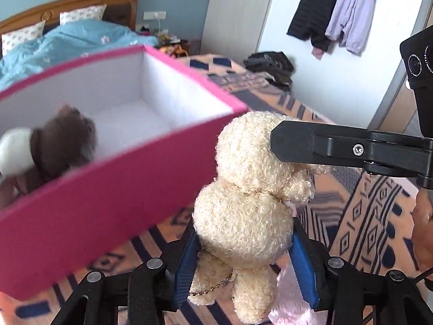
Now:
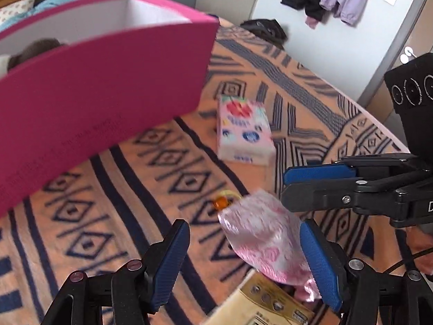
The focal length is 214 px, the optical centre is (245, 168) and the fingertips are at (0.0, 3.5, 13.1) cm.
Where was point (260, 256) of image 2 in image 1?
out of view
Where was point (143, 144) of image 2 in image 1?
[180, 225]
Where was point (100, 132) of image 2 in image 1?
[136, 217]
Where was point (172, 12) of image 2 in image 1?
[195, 83]
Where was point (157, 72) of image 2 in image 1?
[188, 166]
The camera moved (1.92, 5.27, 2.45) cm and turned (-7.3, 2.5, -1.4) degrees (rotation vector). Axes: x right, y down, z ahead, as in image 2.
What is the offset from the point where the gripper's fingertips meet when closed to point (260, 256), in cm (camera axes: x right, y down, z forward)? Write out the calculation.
Match in image 1: out of view, so can't triangulate
Depth by eye ≈ 11.8 cm
Right of the camera ≈ 0.9 cm
Down from the camera ≈ 5.2 cm
Offset = (right, down, depth) − fingertips = (0.9, 5.2, 11.8) − (0.0, 3.5, 13.1) = (0.9, 1.7, -1.3) cm
Would closing now pinch that exact spot? maybe
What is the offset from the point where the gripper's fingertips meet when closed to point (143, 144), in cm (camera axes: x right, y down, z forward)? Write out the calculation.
Match in image 1: (180, 225)
Lens distortion: too large to triangulate
Depth by eye ≈ 18.4 cm
Right of the camera ≈ -9.6 cm
Down from the camera ≈ -2.2 cm
Offset = (right, down, depth) − fingertips = (-9.6, -2.2, 18.4) − (0.0, 3.5, 13.1) = (-9.6, -5.7, 5.3) cm
Would closing now pinch that exact spot? no
